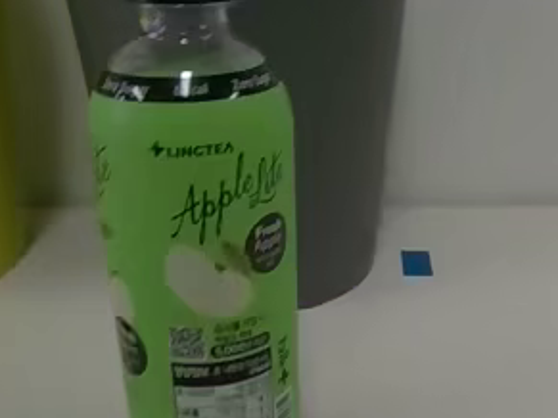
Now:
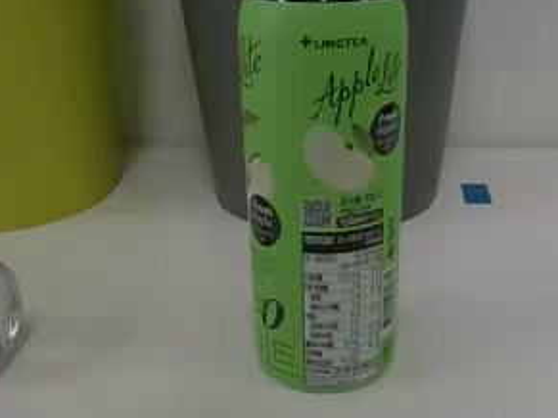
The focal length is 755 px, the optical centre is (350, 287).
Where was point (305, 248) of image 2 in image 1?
[176, 380]
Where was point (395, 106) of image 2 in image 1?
[278, 215]
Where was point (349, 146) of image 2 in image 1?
[220, 267]
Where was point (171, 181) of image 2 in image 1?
[85, 248]
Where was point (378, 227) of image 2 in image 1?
[264, 353]
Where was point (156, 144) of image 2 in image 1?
[70, 204]
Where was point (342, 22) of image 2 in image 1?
[200, 126]
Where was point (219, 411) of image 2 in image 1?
out of view
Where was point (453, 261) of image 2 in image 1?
[382, 350]
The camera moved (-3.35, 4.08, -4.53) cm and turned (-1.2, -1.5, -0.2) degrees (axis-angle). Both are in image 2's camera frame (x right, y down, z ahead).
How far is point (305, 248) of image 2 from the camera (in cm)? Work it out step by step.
In image 1: (176, 380)
Lens distortion: small
Corrected for the turn = (176, 380) rotated by (1.2, 1.5, 0.2) degrees = (197, 363)
Shift in y = 363 - 248 = 115 px
Pixels from centre = 363 - 287 = 76 px
Depth = (focal length * move down - pixels from centre * move ahead) / shift = (755 * 4.08 - 76 * (-4.53)) / 115 = (3080.4 - (-344.28)) / 115 = 3424.68 / 115 = 29.8 cm
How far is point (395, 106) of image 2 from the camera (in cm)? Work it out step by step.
In image 1: (278, 215)
Lens distortion: small
Corrected for the turn = (278, 215) rotated by (1.2, 1.5, 0.2) degrees = (298, 199)
Shift in x = 298 - 395 = -97 px
Pixels from centre = 298 - 350 = -52 px
Depth = (focal length * move right - pixels from centre * move ahead) / shift = (755 * (-3.35) - (-52) * (-4.53)) / (-97) = (-2529.25 - 235.56) / (-97) = -2764.81 / (-97) = 28.5 cm
